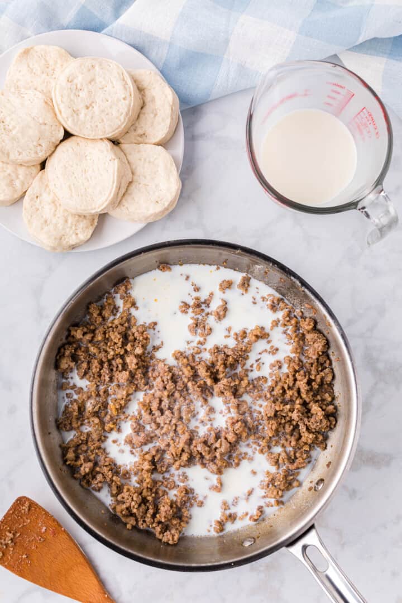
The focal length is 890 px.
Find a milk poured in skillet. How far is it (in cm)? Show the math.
Pixel: (178, 337)
Edge pixels: (195, 264), (225, 530)
Span in the image = √((225 − 195)² + (530 − 264)²) = 268 px
True span ≈ 23.7 cm
Depth = focal length × true span ÷ span in the image = 890 × 23.7 ÷ 268 = 78.7 cm
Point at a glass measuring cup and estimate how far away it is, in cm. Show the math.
Pixel: (350, 113)
Edge pixels: (278, 65), (396, 224)
Span in the image = √((396 − 278)² + (224 − 65)²) = 198 px
True span ≈ 16.4 cm
Depth = focal length × true span ÷ span in the image = 890 × 16.4 ÷ 198 = 73.7 cm
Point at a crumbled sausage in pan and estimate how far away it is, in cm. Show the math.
Pixel: (177, 399)
Edge pixels: (59, 419), (334, 397)
Span in the image = √((334 − 59)² + (419 − 397)²) = 276 px
True span ≈ 24.2 cm
Depth = focal length × true span ÷ span in the image = 890 × 24.2 ÷ 276 = 78.0 cm
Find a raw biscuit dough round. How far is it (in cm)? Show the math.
Pixel: (96, 98)
Edge pixels: (57, 79), (136, 118)
Span in the image = √((136 − 57)² + (118 − 79)²) = 88 px
True span ≈ 7.4 cm
Depth = focal length × true span ÷ span in the image = 890 × 7.4 ÷ 88 = 74.8 cm
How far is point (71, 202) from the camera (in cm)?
74.5
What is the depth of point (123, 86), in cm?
73.9
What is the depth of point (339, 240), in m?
0.80
